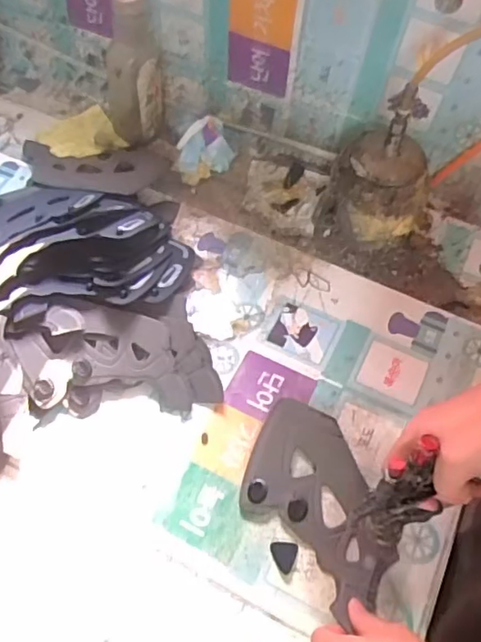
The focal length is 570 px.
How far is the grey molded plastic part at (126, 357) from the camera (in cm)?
62.1
